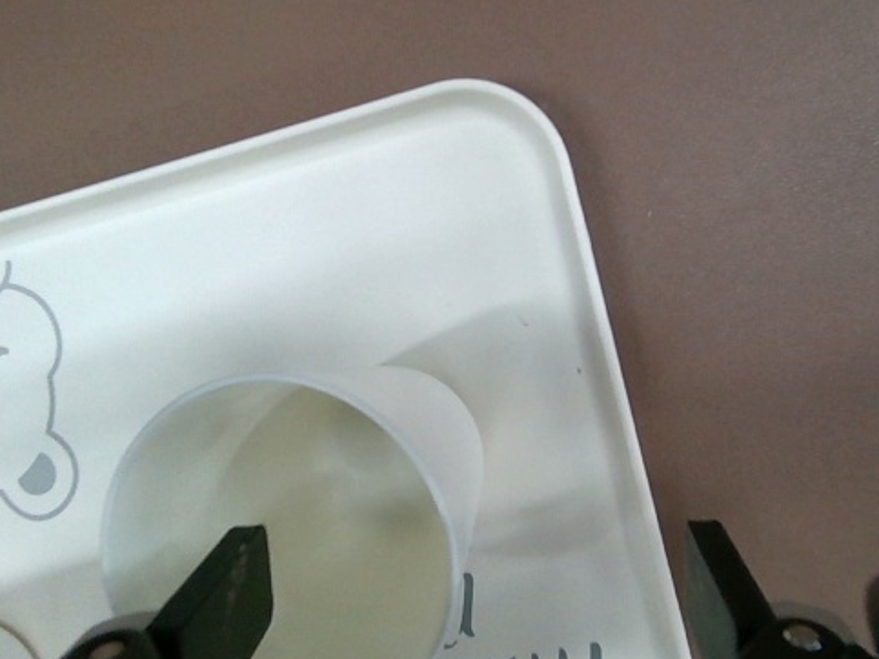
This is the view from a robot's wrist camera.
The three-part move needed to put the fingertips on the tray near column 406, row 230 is 0.025 meters to the left, 0.067 meters up and 0.067 meters forward.
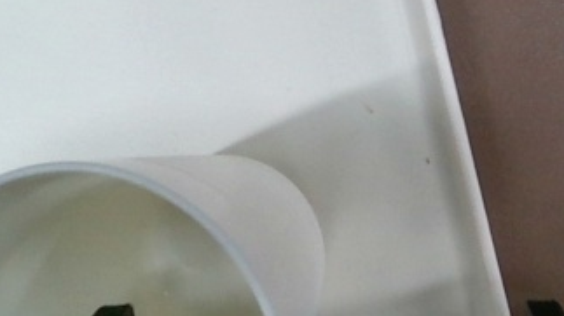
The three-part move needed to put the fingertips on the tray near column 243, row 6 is 0.027 meters to the left, 0.074 meters up and 0.045 meters forward.
